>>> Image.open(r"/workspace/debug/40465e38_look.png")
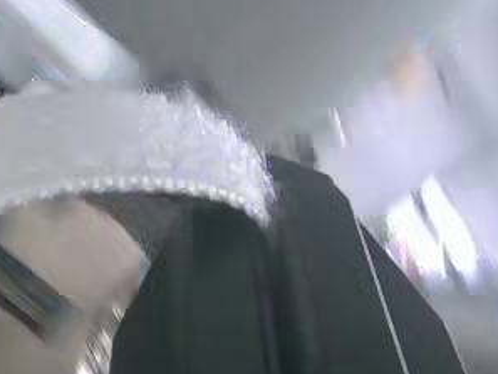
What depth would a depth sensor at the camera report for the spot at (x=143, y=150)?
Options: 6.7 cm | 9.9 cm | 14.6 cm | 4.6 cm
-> 6.7 cm
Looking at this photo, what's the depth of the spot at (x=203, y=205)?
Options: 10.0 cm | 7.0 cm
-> 7.0 cm
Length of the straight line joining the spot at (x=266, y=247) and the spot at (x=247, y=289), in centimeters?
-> 0.7 cm
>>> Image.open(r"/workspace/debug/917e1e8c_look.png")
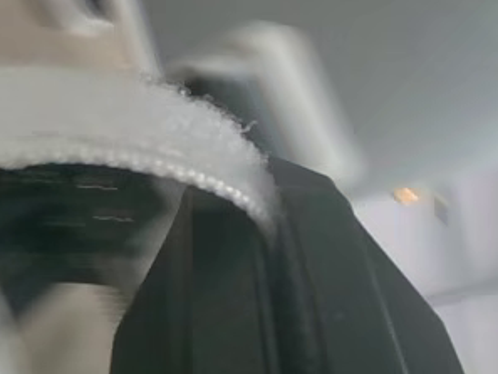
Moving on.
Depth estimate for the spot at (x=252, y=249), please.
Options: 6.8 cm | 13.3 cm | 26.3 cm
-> 6.8 cm
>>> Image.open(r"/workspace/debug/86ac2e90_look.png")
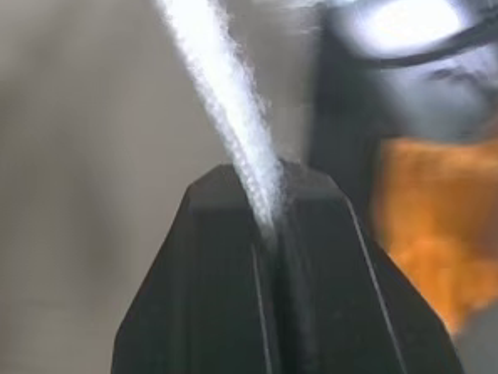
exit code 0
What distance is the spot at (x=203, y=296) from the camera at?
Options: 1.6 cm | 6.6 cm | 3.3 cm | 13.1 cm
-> 6.6 cm
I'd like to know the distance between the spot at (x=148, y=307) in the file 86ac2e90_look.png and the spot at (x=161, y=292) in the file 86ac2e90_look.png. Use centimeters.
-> 0.2 cm
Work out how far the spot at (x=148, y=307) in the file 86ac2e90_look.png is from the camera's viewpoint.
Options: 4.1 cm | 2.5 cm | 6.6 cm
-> 6.6 cm
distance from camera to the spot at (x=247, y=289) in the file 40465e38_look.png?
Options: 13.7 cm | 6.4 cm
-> 6.4 cm
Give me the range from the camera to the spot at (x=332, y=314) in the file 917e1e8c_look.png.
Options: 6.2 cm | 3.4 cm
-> 6.2 cm
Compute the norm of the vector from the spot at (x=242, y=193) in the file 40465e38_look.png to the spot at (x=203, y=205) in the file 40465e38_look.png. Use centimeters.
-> 0.4 cm
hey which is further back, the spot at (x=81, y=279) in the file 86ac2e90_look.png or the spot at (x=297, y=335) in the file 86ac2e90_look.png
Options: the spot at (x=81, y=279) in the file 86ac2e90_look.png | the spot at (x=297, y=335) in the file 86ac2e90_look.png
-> the spot at (x=81, y=279) in the file 86ac2e90_look.png
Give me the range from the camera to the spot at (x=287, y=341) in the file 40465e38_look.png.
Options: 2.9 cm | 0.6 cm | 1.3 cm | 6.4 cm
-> 6.4 cm
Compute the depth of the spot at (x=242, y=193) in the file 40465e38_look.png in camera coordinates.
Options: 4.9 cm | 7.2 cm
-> 7.2 cm
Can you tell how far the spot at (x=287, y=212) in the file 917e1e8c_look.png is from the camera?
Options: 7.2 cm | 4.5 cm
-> 7.2 cm
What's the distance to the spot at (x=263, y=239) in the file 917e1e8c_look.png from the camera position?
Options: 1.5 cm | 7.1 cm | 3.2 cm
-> 7.1 cm
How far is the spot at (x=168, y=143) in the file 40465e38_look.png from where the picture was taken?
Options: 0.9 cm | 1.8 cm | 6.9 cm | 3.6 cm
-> 6.9 cm
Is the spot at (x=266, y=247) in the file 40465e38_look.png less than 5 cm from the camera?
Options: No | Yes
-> No
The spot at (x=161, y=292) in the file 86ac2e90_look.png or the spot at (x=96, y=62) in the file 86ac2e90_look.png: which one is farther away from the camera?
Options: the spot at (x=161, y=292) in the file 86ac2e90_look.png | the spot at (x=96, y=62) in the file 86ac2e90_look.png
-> the spot at (x=96, y=62) in the file 86ac2e90_look.png
